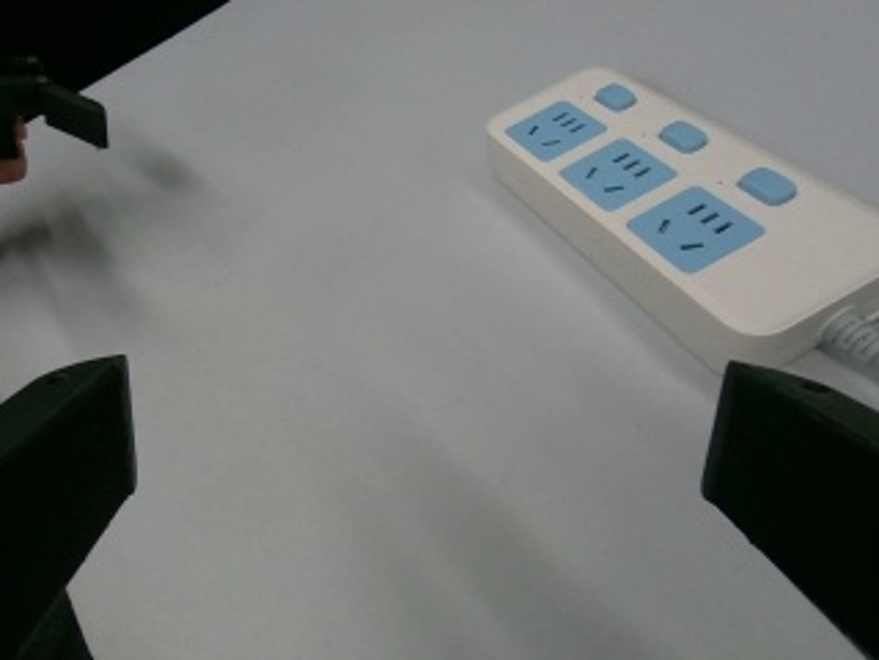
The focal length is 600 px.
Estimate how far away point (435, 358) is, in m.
0.251
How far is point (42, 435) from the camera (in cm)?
7.1
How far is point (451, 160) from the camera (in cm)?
32.6
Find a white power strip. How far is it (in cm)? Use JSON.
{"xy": [743, 251], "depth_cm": 20.6}
